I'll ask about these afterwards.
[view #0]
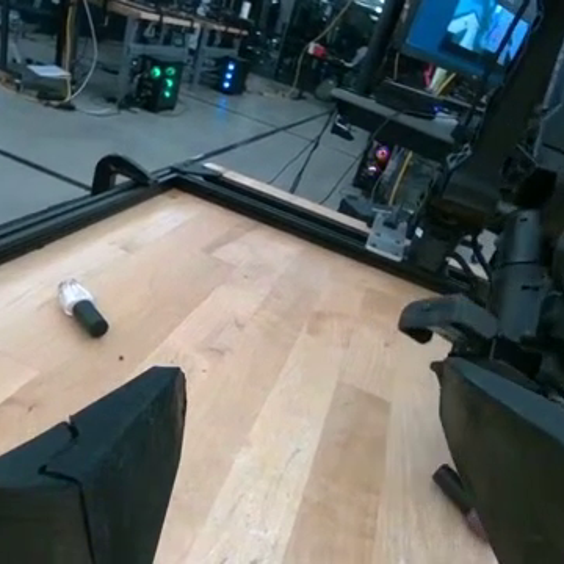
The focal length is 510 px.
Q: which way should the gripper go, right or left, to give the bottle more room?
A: right
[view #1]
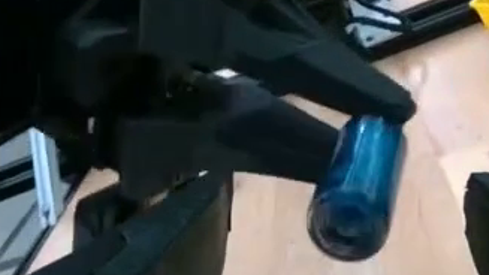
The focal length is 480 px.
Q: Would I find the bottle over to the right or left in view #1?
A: right
